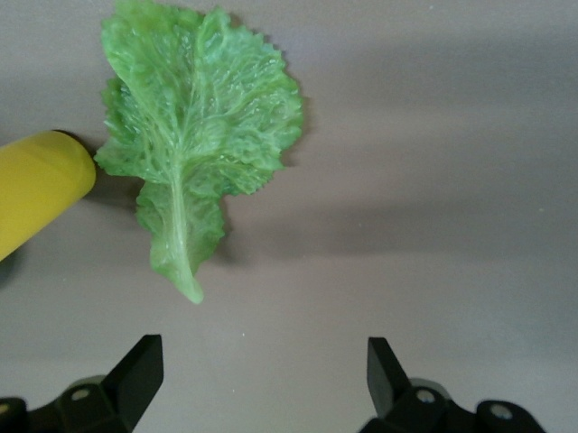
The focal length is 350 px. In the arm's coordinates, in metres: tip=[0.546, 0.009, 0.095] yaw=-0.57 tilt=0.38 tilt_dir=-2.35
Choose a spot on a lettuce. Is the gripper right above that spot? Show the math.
Lettuce: pixel (201, 99)
Where the gripper would land: (285, 236)
Error right in the image ≈ -0.044 m
Error up in the image ≈ 0.098 m
Image right, in the arm's axes = (cos(yaw), sin(yaw)) = (cos(-0.57), sin(-0.57)) = (0.842, -0.540)
Image up, in the arm's axes = (-sin(yaw), cos(yaw)) = (0.540, 0.842)
Move = error right · image right + error up · image up = -0.044 · (0.842, -0.540) + 0.098 · (0.540, 0.842) = (0.016, 0.106) m
New position = tip + move = (0.546, 0.009) + (0.016, 0.106) = (0.562, 0.115) m
Distance to move = √(0.016² + 0.106²) = 0.107 m
Lined up (within 0.02 m)? 0.107 ≥ 0.02, so no
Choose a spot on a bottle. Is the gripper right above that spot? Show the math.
Bottle: pixel (47, 169)
Where the gripper would land: (285, 236)
Error right in the image ≈ -0.131 m
Error up in the image ≈ 0.063 m
Image right, in the arm's axes = (cos(yaw), sin(yaw)) = (cos(-0.57), sin(-0.57)) = (0.842, -0.540)
Image up, in the arm's axes = (-sin(yaw), cos(yaw)) = (0.540, 0.842)
Move = error right · image right + error up · image up = -0.131 · (0.842, -0.540) + 0.063 · (0.540, 0.842) = (-0.076, 0.124) m
New position = tip + move = (0.546, 0.009) + (-0.076, 0.124) = (0.470, 0.133) m
Distance to move = √((-0.076)² + 0.124²) = 0.145 m
Lined up (within 0.02 m)? 0.145 ≥ 0.02, so no
